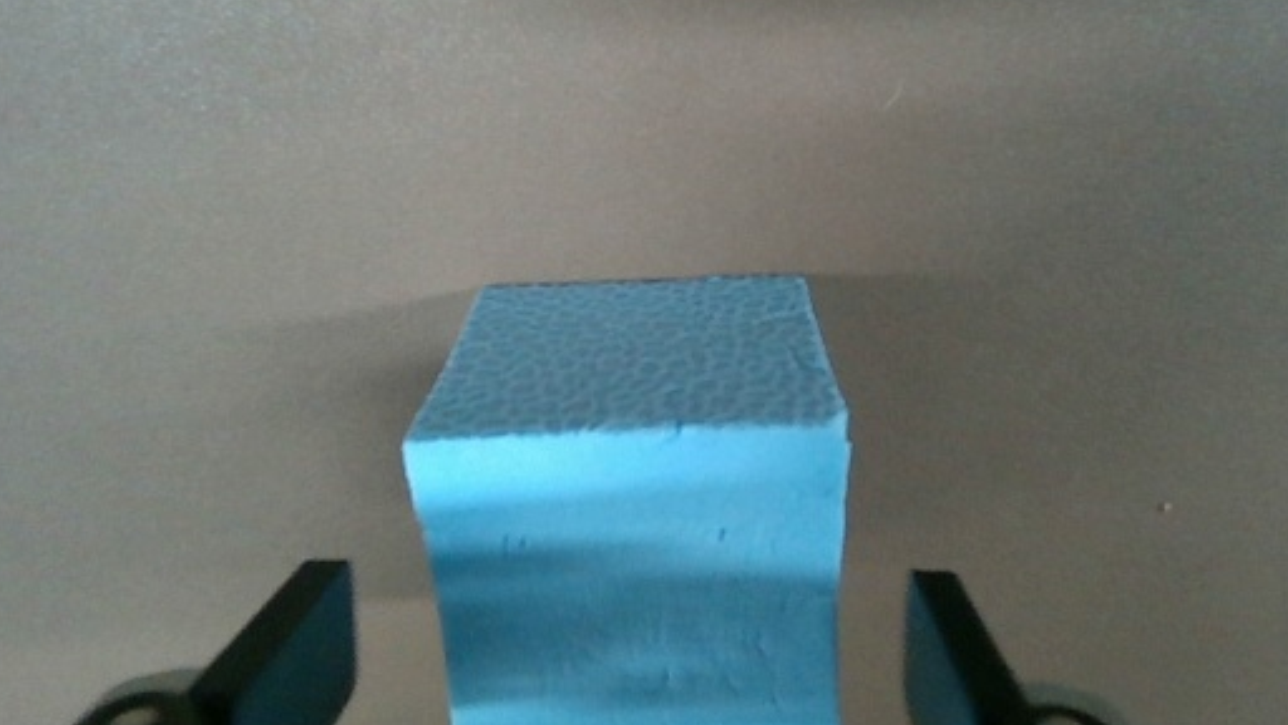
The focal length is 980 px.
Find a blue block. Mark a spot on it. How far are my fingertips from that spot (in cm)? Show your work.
Where the fingertips would meet: at (630, 629), depth ≈ 16.4 cm
Blue block: at (635, 502), depth ≈ 12.1 cm
Ahead = object depth - fingertip depth = 12.1 - 16.4 = -4.3 cm
Right of the fingertips ≈ 0.3 cm
Down from the fingertips ≈ -3.2 cm
Straight-line distance = sqrt(ahead^2 + right^2 + down^2) = sqrt((-4.3)^2 + 0.3^2 + (-3.2)^2) = 5.4 cm
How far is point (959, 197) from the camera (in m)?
0.17
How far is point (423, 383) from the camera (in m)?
0.18
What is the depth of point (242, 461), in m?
0.18
